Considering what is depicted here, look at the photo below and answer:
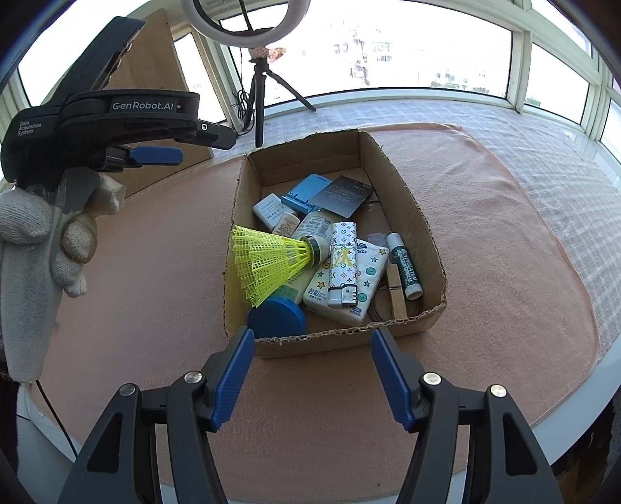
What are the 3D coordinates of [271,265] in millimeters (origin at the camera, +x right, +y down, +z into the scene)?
(-29, -3, 173)

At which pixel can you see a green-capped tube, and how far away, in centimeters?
(404,266), 20.7 centimeters

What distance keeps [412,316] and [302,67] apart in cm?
61.2

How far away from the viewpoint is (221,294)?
260 mm

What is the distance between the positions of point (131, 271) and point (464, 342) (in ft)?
1.52

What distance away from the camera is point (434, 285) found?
171mm

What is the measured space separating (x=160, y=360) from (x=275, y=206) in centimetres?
23.1

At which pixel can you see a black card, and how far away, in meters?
[344,196], 0.264 meters

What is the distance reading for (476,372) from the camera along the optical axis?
165 millimetres

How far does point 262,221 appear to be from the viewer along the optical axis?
272mm

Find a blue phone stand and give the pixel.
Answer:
(307, 192)

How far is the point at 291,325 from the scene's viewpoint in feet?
0.61

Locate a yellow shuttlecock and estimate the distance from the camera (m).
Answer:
[268,262], 0.171 m

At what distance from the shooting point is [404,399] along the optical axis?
67 millimetres

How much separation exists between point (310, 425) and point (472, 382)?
14.8 cm

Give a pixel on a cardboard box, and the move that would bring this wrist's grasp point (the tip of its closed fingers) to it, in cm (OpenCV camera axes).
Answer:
[415, 217], offset (9.2, -8.2, 6.7)

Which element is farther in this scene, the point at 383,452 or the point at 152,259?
the point at 152,259

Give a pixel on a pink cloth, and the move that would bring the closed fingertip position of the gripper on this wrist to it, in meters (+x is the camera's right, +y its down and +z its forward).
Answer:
(505,240), offset (0.240, -0.072, 0.096)

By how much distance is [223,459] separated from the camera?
0.16m

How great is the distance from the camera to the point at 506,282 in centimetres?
20.0

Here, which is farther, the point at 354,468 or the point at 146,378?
the point at 146,378

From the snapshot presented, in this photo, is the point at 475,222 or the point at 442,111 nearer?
the point at 475,222

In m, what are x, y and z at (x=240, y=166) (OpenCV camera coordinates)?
(-0.132, -0.190, 0.401)
